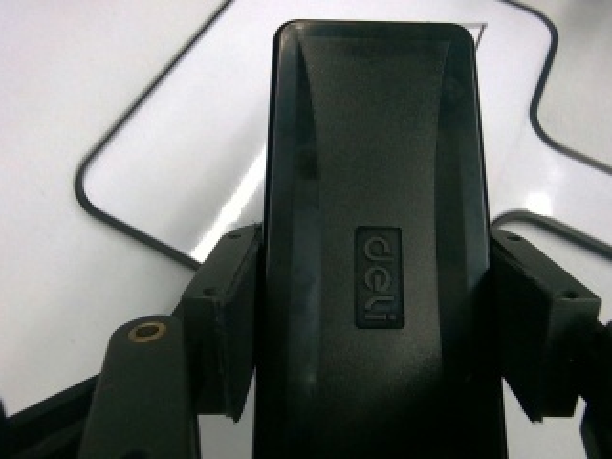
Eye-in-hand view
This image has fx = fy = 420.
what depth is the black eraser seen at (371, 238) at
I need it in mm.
The black eraser seen at (371, 238) sits about 79 millimeters away.

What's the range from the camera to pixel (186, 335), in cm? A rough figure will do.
I'd estimate 7 centimeters.

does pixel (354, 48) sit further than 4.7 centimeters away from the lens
yes

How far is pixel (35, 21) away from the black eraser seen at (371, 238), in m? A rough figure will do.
Around 0.23 meters, point to point.

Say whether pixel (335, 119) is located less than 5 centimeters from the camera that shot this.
no

